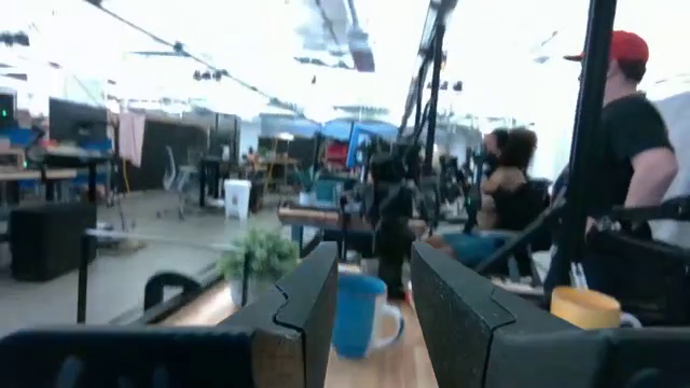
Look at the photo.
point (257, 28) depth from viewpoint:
4861 mm
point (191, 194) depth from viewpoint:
5534 mm
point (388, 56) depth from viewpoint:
5015 mm
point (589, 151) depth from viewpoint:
686 mm
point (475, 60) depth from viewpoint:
4738 mm
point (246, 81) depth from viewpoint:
5414 mm
